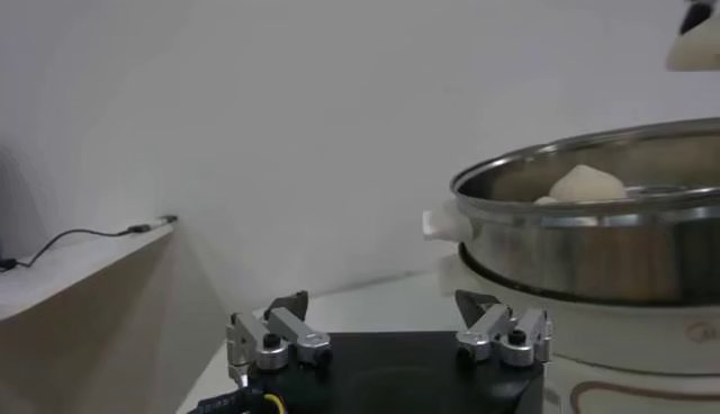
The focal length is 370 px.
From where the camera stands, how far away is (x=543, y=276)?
0.272 m

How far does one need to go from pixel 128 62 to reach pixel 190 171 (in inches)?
8.46

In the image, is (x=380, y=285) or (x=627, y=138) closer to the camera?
(x=627, y=138)

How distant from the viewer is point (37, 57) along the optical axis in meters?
0.655

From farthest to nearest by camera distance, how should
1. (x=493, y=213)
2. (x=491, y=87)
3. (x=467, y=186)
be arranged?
(x=491, y=87) → (x=467, y=186) → (x=493, y=213)

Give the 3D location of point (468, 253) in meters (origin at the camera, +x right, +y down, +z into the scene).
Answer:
(0.103, 0.042, 0.364)

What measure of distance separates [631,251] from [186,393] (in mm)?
900

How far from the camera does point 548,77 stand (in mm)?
626

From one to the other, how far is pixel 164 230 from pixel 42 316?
39.1cm

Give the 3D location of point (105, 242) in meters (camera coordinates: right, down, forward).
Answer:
(-0.449, 0.055, 0.636)

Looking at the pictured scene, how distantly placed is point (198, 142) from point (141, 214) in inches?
7.47

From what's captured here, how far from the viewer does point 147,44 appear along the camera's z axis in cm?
64.2

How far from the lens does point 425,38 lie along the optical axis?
0.620m

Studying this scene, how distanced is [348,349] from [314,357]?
0.057 feet

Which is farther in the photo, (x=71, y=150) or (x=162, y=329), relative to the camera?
(x=162, y=329)

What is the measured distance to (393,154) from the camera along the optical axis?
0.670m

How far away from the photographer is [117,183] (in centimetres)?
70.4

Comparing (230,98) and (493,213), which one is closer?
(493,213)

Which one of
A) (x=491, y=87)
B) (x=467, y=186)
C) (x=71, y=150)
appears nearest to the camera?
(x=467, y=186)

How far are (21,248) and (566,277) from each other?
964 millimetres

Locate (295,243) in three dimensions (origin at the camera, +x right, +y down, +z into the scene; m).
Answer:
(-0.133, 0.064, 0.720)

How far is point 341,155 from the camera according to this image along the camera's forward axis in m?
0.674

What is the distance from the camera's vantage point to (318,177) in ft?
2.249
